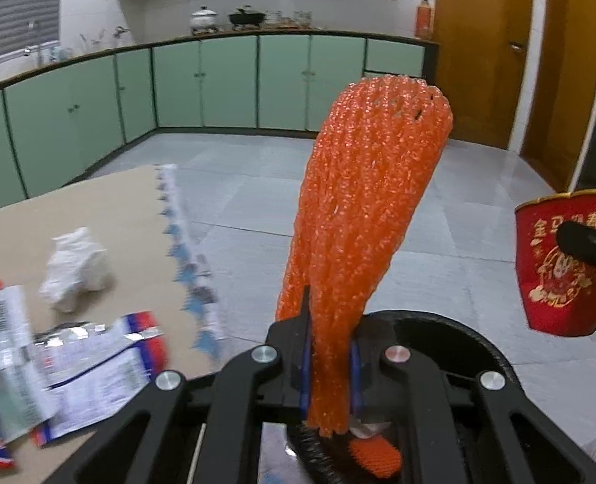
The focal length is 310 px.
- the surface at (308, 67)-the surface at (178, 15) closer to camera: the surface at (308, 67)
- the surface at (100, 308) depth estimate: 0.22 meters
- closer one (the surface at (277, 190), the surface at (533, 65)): the surface at (277, 190)
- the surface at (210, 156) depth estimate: 1.86 meters
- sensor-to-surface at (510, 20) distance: 1.63 meters
